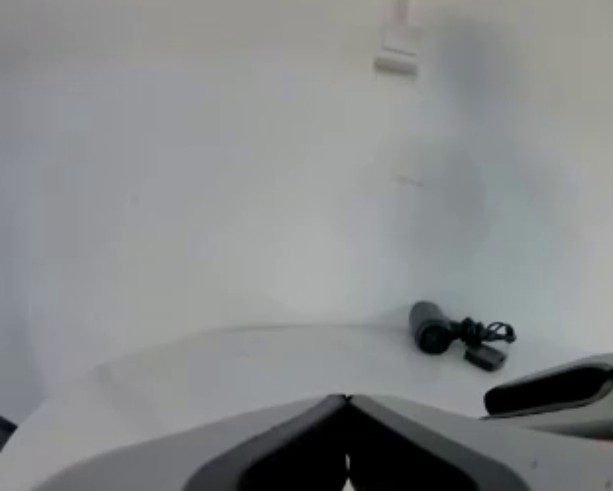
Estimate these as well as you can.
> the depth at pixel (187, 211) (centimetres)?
61.6 cm
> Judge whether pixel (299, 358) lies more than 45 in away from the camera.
No
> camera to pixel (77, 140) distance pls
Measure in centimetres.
61.3 cm
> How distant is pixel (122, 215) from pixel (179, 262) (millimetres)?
175 mm
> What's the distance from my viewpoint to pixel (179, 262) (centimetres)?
63.4 cm
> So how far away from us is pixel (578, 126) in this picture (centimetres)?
51.3 cm
